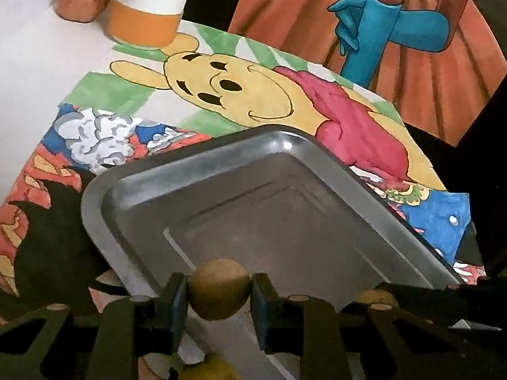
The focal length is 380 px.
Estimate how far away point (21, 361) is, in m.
0.064
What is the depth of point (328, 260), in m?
0.236
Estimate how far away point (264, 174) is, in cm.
27.8
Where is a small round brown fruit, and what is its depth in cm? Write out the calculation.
Location: (219, 288)
Edge pixels: (219, 258), (219, 320)
Size in the image = 320 - 258 = 62 px
Physical size: about 2.3 cm
Distance = focal length * physical size / size in the image = 380 * 2.3 / 62 = 14.1 cm
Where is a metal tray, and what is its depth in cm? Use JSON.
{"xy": [133, 190], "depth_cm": 21.9}
